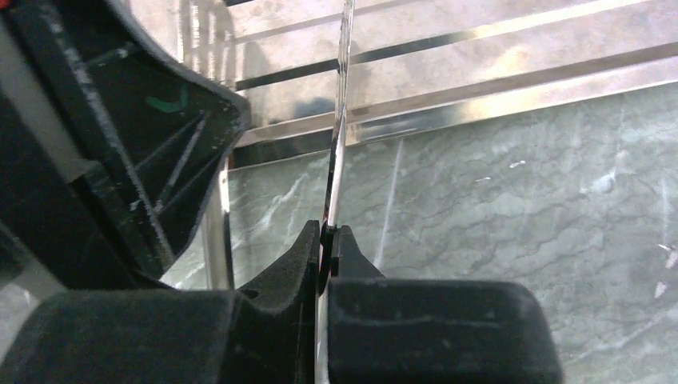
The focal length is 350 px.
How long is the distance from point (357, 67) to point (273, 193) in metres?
0.075

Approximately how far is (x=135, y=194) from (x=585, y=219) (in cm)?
17.9

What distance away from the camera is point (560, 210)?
0.160 meters

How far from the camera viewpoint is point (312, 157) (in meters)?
0.172

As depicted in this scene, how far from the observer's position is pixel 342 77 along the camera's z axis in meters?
0.170

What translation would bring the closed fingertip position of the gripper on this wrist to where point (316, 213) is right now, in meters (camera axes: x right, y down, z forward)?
(-0.009, -0.007, 0.023)

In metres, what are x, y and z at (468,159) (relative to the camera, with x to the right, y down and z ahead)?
(0.058, -0.015, 0.165)

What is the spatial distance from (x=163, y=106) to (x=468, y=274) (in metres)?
0.143

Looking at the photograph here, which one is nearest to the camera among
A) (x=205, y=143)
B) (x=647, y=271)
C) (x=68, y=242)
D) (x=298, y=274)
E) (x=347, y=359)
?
(x=347, y=359)

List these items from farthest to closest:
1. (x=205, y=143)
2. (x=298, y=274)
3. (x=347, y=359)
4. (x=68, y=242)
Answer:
(x=205, y=143) → (x=298, y=274) → (x=68, y=242) → (x=347, y=359)

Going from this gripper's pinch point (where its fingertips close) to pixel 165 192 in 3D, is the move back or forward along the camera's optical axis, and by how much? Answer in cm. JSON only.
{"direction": "back", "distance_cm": 4.9}

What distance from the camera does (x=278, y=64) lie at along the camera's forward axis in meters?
0.173

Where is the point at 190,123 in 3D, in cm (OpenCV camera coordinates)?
(-5.1, -2.2, 11.4)

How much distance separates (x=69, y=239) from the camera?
2.47 inches

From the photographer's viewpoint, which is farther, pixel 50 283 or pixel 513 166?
pixel 513 166

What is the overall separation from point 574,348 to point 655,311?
0.039 meters

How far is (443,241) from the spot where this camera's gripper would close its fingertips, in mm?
55

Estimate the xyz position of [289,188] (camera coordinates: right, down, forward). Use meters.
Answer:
(-0.028, -0.001, 0.173)

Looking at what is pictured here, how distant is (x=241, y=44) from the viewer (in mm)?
175

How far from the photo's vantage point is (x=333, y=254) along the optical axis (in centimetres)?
10.6

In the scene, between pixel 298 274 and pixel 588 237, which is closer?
pixel 298 274

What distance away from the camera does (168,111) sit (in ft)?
0.339

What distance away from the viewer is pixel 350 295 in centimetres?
3.4

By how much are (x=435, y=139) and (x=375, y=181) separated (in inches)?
1.37

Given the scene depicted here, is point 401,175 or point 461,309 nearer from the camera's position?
point 461,309

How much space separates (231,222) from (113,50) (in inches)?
4.34

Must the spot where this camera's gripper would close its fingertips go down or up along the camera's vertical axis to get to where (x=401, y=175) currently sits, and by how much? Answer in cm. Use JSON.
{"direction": "up", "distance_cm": 2.6}
